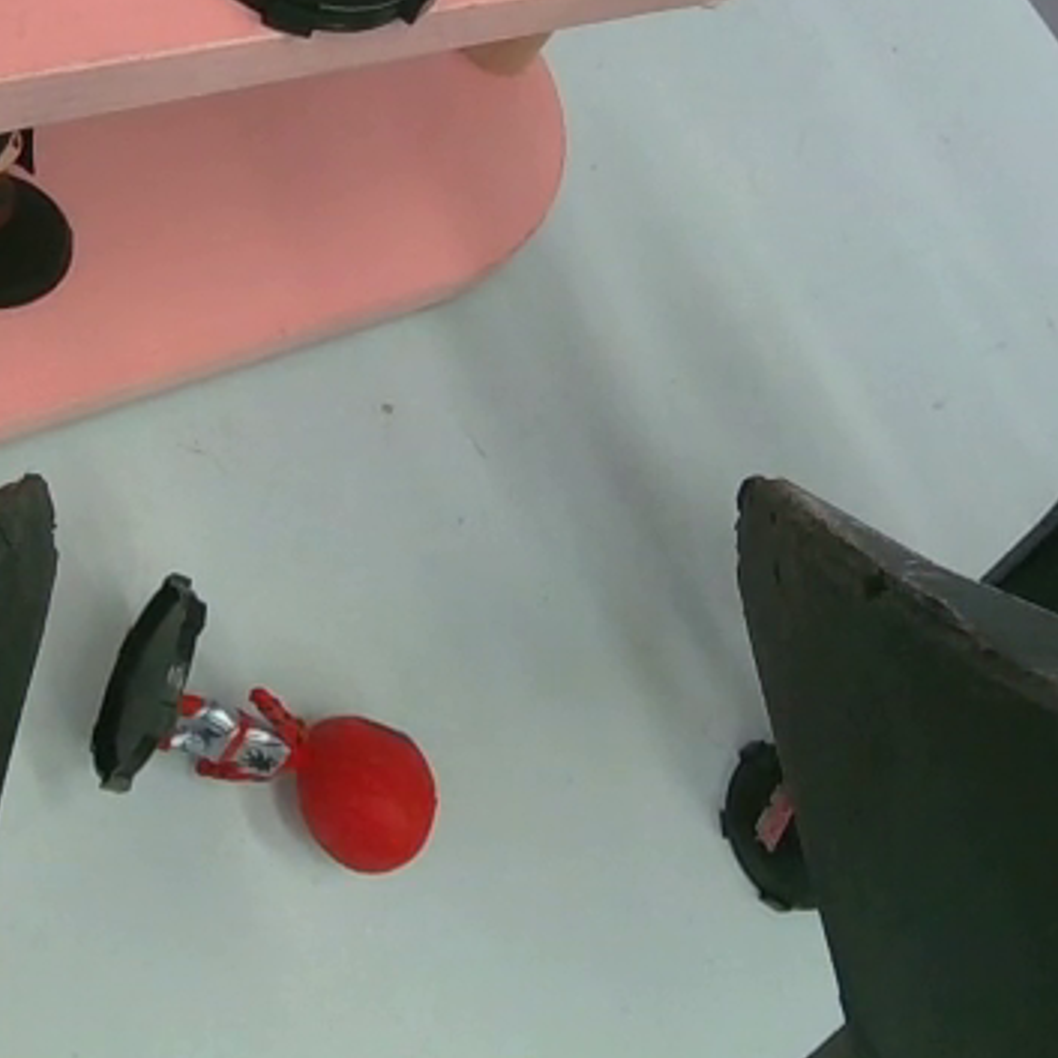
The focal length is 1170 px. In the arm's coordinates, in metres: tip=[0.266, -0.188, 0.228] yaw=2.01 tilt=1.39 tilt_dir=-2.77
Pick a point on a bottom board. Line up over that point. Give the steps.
Bottom board: pixel (256, 223)
Going straight down, the gripper lands at: (140, 757)
Offset right in the picture ≈ 0.020 m
Offset up in the picture ≈ 0.175 m
Picture right, in the arm's axes = (cos(yaw), sin(yaw)) = (cos(2.01), sin(2.01)) = (-0.425, 0.905)
Picture up, in the arm's axes = (-sin(yaw), cos(yaw)) = (-0.905, -0.425)
Move = offset right · picture right + offset up · picture up = 0.020 · (-0.425, 0.905) + 0.175 · (-0.905, -0.425) = (-0.167, -0.056) m
New position = tip + move = (0.266, -0.188) + (-0.167, -0.056) = (0.099, -0.244) m
Length of the move = √((-0.167)² + (-0.056)²) = 0.176 m
Already lined up (within 0.02 m)? 0.176 ≥ 0.02, so no
